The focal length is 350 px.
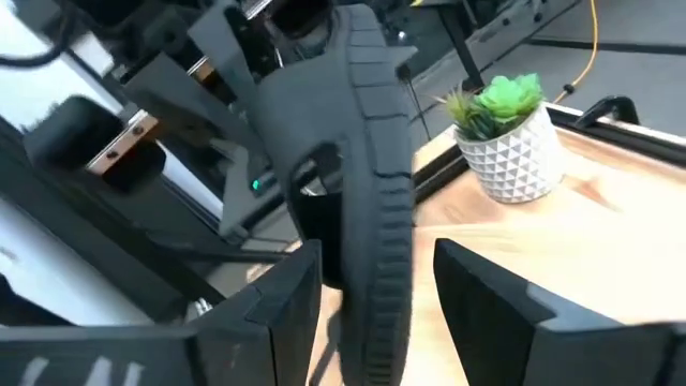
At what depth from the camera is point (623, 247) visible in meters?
0.258

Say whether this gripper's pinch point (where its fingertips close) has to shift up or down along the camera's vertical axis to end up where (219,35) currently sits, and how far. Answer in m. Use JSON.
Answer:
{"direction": "up", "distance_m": 0.100}

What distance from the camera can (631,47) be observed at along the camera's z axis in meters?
2.244

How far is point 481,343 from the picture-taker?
0.077 m

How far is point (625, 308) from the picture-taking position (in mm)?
227

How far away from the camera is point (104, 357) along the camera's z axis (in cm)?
3.6

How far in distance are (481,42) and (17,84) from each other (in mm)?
3983

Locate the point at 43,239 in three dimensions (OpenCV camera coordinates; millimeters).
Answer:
(-2094, 313, 2361)

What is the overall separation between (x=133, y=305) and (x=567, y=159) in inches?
124.45

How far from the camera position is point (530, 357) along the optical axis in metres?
0.061

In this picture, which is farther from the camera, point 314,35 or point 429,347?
point 429,347

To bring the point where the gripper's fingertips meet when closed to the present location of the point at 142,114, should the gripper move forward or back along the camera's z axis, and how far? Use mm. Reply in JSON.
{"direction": "forward", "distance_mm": 82}

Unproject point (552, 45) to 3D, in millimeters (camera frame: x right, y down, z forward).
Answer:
(1665, -1220, 2858)

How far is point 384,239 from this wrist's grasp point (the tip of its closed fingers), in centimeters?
0.4

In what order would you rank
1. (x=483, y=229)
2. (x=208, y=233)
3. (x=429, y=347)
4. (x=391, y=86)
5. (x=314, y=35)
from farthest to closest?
(x=208, y=233), (x=483, y=229), (x=429, y=347), (x=314, y=35), (x=391, y=86)

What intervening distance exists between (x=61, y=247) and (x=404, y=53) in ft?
8.933

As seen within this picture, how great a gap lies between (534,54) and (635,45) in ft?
2.554

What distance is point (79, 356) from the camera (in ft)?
0.117

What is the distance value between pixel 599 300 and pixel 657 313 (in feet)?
0.100

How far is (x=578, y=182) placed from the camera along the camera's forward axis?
51.4 cm

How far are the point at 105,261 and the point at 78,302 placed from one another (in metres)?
0.312

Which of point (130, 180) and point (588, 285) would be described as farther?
point (588, 285)

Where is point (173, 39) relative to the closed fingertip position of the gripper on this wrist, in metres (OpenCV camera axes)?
(-0.105, -0.101, 0.076)

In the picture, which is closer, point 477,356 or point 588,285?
point 477,356

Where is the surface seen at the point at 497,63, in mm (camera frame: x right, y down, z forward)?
(1347, -1186, 3178)

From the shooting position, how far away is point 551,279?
27.0 cm

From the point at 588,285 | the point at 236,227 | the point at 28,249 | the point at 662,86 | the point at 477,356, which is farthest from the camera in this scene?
the point at 28,249
